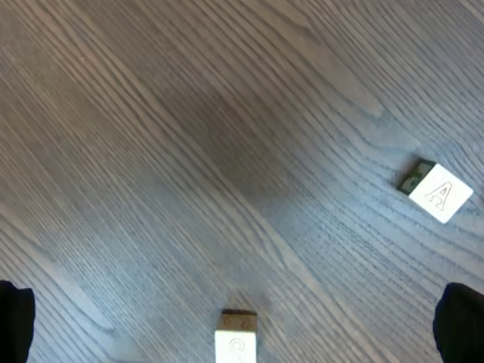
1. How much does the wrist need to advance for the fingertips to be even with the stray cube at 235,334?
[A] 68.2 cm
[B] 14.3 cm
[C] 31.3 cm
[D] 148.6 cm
B
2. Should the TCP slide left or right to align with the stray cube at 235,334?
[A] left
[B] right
B
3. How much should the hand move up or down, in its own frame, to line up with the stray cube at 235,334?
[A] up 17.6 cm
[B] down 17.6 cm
B
